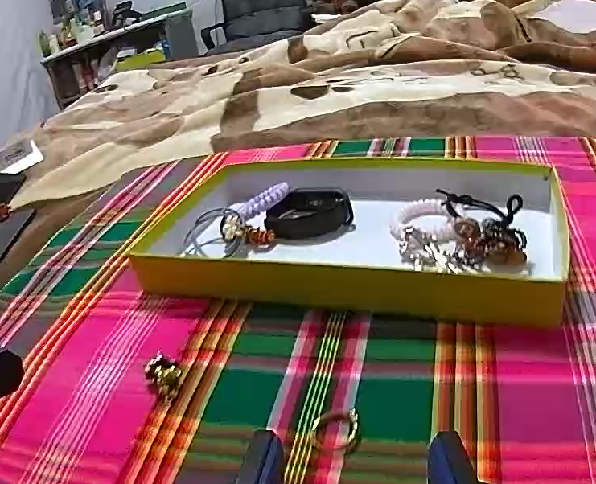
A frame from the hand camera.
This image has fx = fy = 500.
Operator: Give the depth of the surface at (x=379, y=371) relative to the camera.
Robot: 238 millimeters
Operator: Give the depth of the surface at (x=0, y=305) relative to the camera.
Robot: 380 millimeters
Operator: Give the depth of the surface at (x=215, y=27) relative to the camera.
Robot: 2496 millimeters
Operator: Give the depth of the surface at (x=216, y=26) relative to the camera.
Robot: 2500 millimeters
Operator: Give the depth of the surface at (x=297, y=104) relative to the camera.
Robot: 893 millimeters
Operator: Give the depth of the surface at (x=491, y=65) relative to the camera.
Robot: 968 millimeters
